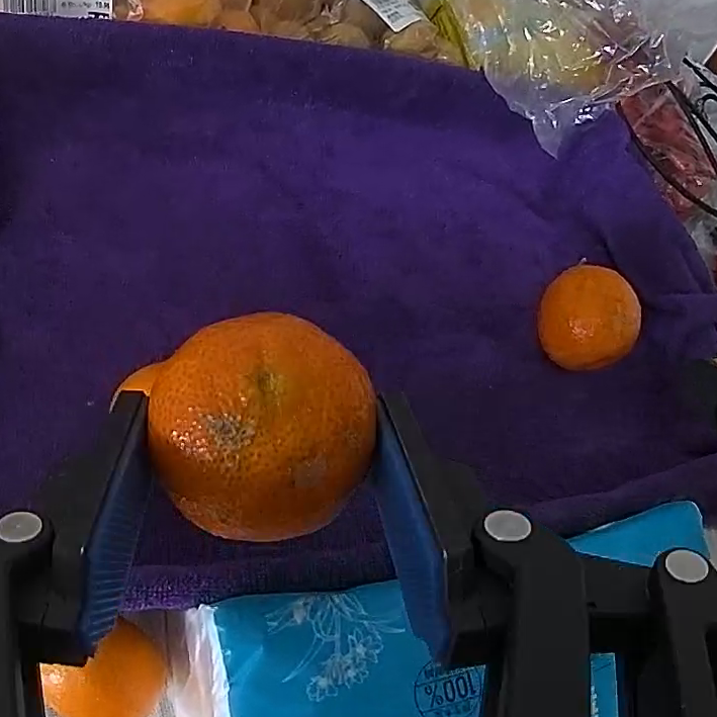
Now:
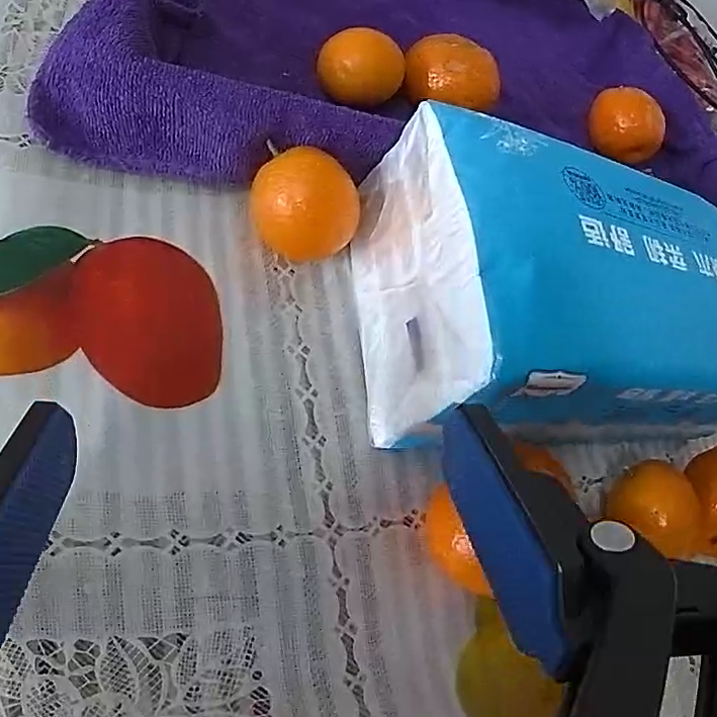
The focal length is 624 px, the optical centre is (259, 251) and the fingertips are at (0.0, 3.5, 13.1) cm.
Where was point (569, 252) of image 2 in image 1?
out of view
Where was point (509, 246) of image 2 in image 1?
out of view
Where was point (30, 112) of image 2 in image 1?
out of view
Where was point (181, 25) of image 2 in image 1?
out of view
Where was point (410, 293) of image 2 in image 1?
out of view
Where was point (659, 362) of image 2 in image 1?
out of view
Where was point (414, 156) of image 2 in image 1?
[206, 657]
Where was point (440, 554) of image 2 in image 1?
out of view
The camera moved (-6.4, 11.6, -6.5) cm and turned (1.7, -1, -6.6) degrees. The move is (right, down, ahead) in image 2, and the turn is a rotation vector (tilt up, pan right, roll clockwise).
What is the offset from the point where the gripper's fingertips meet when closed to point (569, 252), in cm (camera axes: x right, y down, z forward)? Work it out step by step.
In image 1: out of view, so can't triangulate
Depth by eye ≈ 14.4 cm
Right of the camera ≈ 7.9 cm
Down from the camera ≈ 0.0 cm
From the fingertips = (right, down, depth) - fingertips = (7.9, 0.0, 14.4) - (0.0, 3.5, 13.1) = (7.9, -3.5, 1.3) cm
If I closed now, would that point be between the fingertips? no
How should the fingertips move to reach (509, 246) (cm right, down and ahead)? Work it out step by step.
In image 1: out of view, so can't triangulate
Depth by eye ≈ 13.9 cm
Right of the camera ≈ 5.9 cm
Down from the camera ≈ -0.1 cm
From the fingertips = (right, down, depth) - fingertips = (5.9, -0.1, 13.9) - (0.0, 3.5, 13.1) = (5.9, -3.6, 0.8) cm
If I closed now, would that point be between the fingertips? no
